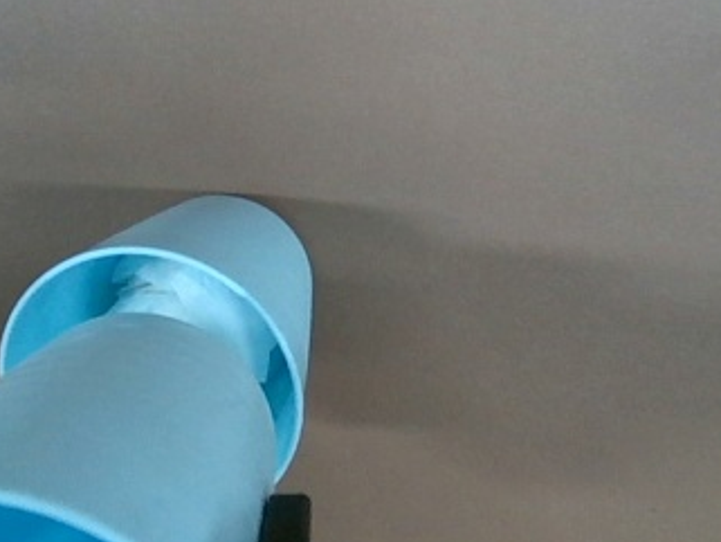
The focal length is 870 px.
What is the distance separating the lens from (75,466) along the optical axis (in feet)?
0.371

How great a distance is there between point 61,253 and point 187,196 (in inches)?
1.95

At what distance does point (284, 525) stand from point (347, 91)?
14.9 centimetres

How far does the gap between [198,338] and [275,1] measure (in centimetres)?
12.8

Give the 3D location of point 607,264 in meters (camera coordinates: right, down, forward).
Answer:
(0.076, -0.002, 0.272)

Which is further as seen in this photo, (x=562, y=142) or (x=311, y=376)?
(x=311, y=376)

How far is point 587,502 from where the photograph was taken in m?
0.302

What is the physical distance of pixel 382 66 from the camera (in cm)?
25.7

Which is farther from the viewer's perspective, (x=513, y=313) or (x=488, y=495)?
(x=488, y=495)

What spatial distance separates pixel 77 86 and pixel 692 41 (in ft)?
0.606

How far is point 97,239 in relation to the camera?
28.6 cm

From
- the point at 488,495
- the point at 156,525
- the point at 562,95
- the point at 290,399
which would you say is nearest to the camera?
the point at 156,525

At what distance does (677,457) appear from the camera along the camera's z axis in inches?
11.53

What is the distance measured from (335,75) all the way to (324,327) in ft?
0.272

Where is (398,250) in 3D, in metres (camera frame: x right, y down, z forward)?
(0.012, -0.007, 0.277)

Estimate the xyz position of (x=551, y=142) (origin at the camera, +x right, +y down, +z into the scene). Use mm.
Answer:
(57, -38, 260)

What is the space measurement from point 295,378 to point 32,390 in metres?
0.076

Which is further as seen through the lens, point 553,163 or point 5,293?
point 5,293

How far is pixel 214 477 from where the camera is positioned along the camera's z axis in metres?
0.132

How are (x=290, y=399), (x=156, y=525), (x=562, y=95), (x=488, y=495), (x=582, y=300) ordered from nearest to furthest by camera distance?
(x=156, y=525)
(x=290, y=399)
(x=562, y=95)
(x=582, y=300)
(x=488, y=495)

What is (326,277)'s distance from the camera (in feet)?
0.927

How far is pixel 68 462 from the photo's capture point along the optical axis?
113mm

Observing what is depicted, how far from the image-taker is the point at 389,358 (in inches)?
11.45
